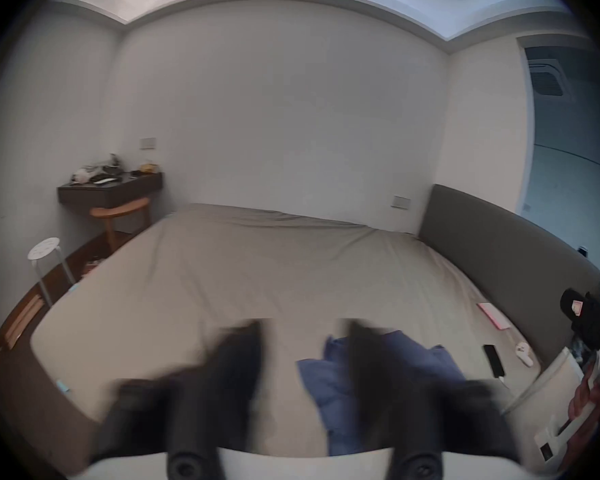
**Question:** Would you say the point at (433, 229) or the point at (289, 264) is farther from the camera?
**Answer:** The point at (433, 229)

**Question:** Would you say the point at (344, 126) or the point at (408, 213) is farther from the camera?
**Answer:** The point at (408, 213)

**Question:** Would you say the point at (181, 191) or the point at (330, 81) is farther from the camera?
**Answer:** The point at (181, 191)

**Question:** Depth of the point at (375, 218) from the viewer?
**Answer:** 1.51 meters

**Question:** Say how far the point at (375, 218) is from the point at (181, 191).
**Answer:** 1.61 meters

**Question:** Give the 3D distance separating the point at (289, 264) and the point at (344, 126).
**Answer:** 1.05 meters

